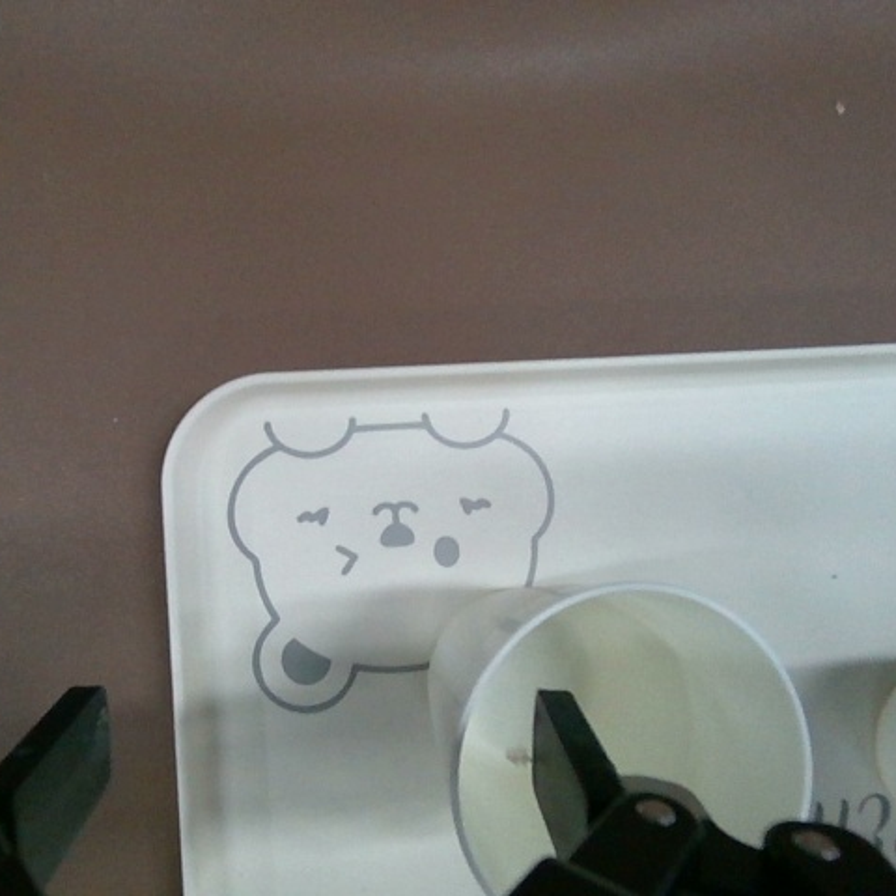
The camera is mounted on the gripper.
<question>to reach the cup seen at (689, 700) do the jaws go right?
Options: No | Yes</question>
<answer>Yes</answer>
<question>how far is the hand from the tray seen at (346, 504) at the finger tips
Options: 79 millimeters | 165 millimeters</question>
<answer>79 millimeters</answer>
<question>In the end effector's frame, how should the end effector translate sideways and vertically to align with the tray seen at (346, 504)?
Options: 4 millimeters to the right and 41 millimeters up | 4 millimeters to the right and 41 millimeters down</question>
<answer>4 millimeters to the right and 41 millimeters up</answer>
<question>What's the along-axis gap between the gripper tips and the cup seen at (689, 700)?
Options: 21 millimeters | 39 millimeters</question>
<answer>39 millimeters</answer>
